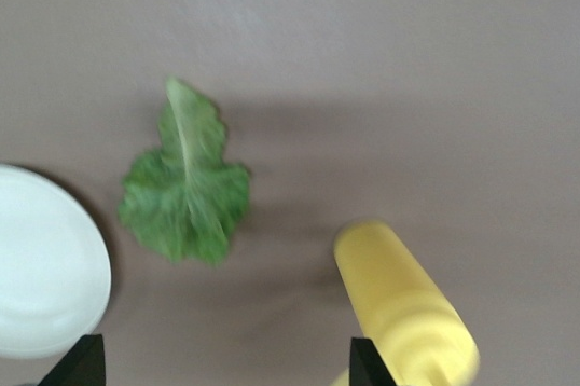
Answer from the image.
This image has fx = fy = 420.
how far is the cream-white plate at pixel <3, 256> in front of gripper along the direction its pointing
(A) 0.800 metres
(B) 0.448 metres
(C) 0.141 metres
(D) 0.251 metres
D

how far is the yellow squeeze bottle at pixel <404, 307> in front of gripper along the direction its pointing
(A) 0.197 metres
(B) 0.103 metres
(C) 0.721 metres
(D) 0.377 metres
B

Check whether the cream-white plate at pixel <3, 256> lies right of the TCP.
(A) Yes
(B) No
B

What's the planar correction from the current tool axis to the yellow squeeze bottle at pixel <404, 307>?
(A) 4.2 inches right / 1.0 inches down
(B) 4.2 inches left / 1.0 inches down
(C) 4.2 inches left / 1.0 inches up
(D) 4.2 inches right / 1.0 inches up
A

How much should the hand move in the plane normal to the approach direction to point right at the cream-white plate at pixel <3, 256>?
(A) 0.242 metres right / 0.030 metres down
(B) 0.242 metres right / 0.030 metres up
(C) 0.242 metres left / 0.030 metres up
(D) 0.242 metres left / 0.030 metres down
D

